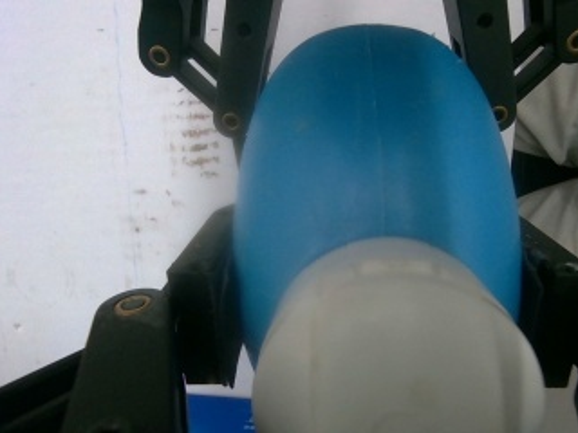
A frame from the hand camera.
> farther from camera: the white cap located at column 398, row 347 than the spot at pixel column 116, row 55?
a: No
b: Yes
a
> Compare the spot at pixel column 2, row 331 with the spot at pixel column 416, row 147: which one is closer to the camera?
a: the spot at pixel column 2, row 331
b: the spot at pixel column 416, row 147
b
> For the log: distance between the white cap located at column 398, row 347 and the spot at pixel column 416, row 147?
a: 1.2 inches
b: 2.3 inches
a
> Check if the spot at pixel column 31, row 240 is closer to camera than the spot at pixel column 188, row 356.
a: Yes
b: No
b
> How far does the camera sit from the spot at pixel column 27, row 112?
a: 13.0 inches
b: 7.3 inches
a
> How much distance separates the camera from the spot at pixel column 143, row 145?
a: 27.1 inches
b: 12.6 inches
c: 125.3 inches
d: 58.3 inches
b
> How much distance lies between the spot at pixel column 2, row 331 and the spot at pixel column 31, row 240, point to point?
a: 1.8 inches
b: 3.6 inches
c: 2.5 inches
b
